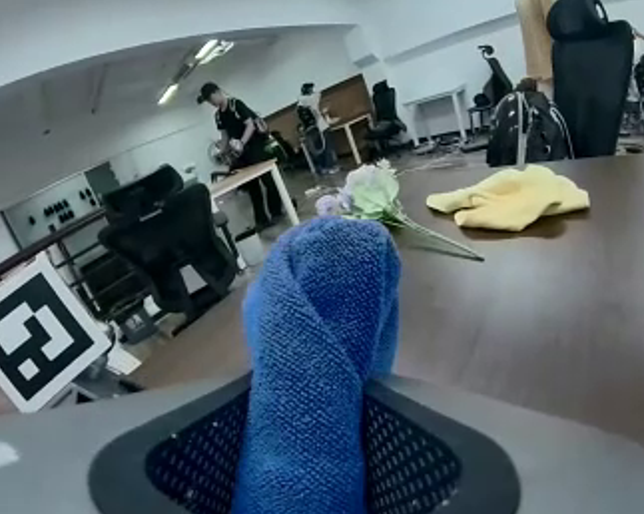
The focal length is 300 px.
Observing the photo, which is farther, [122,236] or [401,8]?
[401,8]

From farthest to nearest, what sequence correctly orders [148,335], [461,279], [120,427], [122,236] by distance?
[148,335], [122,236], [461,279], [120,427]

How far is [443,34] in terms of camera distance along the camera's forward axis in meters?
3.24

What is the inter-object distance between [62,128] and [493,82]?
21.395 feet

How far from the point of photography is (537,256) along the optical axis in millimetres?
301

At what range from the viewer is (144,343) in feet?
6.56

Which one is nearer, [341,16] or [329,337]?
[329,337]

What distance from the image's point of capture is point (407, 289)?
1.142 feet

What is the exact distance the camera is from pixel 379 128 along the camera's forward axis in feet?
13.52

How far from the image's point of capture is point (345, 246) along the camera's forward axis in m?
0.10

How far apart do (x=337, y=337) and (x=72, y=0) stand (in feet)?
10.34

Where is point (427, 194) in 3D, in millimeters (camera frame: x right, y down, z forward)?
(211, -123, 572)

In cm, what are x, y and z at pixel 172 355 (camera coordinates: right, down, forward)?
(-20.9, 14.3, 39.2)

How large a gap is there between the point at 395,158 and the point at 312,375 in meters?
4.40

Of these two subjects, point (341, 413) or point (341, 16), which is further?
point (341, 16)

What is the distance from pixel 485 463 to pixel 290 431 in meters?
0.05

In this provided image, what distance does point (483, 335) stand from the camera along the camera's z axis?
0.25 m

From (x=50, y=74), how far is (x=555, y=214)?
3006 mm

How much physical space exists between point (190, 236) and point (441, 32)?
413.4 centimetres

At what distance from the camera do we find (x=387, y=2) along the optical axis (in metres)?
3.39

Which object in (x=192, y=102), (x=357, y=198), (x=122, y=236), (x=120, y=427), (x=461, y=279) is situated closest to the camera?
(x=120, y=427)

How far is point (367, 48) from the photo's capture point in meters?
3.90

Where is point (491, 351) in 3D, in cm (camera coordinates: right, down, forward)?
(14.1, 8.1, 23.1)
